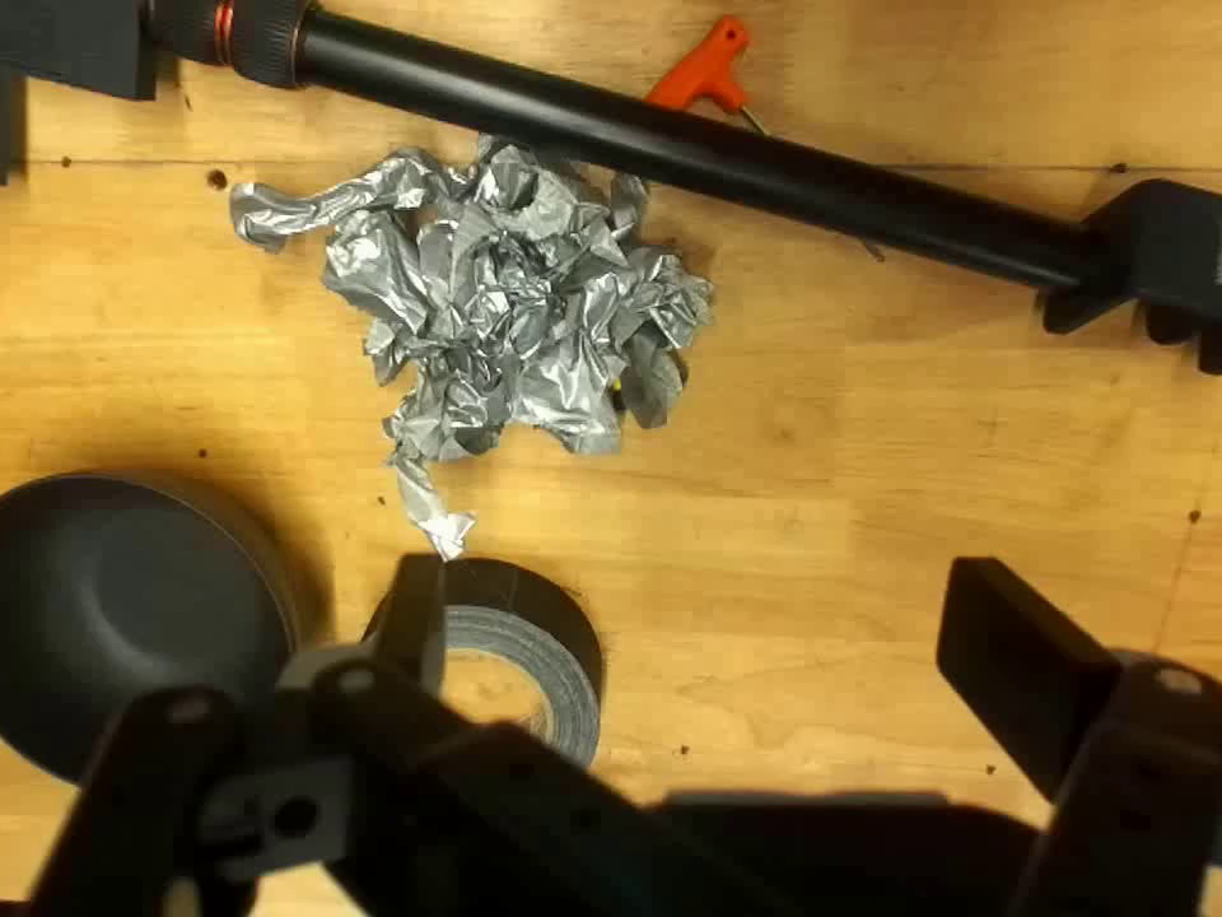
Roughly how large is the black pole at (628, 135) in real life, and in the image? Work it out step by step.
Physical size ≈ 32.2 cm
Endpoints: (300, 42), (1106, 271)
Apparent size = sqrt((1106 - 300)^2 + (271 - 42)^2) = 838 px
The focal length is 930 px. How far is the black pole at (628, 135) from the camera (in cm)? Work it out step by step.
Distance from the camera = focal length * physical size / apparent size = 930 * 32.2 / 838 = 35.7 cm
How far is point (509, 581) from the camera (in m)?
0.457
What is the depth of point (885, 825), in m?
0.094
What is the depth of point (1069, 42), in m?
0.366
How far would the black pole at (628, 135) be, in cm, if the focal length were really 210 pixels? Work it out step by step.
Distance from the camera = focal length * physical size / apparent size = 210 * 32.2 / 838 = 8.1 cm
